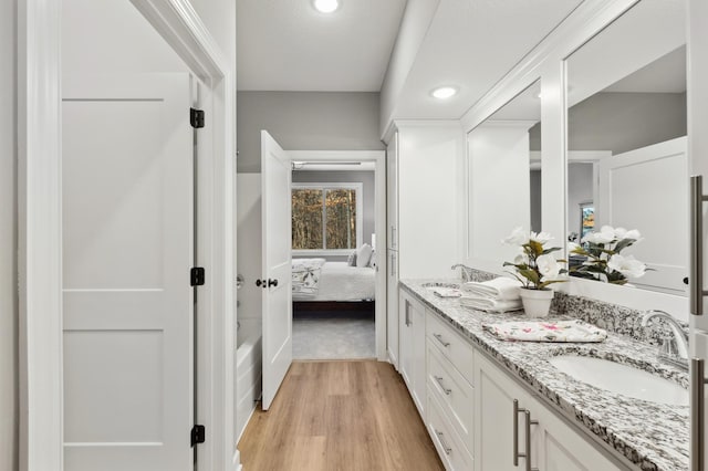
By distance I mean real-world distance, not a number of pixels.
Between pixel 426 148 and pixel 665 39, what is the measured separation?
5.79 feet

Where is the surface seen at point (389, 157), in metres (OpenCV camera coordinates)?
(0.34, -0.73, 3.21)

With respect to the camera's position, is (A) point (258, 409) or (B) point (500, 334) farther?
(A) point (258, 409)

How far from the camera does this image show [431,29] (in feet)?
5.09

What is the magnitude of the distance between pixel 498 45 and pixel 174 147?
162 cm

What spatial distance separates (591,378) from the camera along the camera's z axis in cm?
105

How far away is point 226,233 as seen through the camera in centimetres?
160

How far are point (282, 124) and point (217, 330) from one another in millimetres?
2280

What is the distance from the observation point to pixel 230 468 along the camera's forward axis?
161 centimetres

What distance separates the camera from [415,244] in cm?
282

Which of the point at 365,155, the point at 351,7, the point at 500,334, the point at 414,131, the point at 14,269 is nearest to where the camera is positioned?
the point at 14,269

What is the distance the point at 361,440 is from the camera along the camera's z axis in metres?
2.03

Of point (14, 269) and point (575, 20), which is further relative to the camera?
point (575, 20)

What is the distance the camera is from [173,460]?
154 cm

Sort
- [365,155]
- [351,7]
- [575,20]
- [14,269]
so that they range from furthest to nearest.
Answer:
[365,155] → [351,7] → [575,20] → [14,269]

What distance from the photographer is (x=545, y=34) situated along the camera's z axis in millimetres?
1601

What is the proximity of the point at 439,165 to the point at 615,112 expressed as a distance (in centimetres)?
156

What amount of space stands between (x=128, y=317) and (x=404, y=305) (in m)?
1.86

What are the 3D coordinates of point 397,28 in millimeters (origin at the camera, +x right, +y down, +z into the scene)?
(296, -1406, 2328)

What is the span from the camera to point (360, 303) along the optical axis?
16.2ft

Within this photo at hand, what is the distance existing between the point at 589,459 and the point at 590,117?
4.18 feet

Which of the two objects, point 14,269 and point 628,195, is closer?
point 14,269

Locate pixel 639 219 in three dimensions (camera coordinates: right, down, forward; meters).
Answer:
(0.98, -0.06, 1.18)
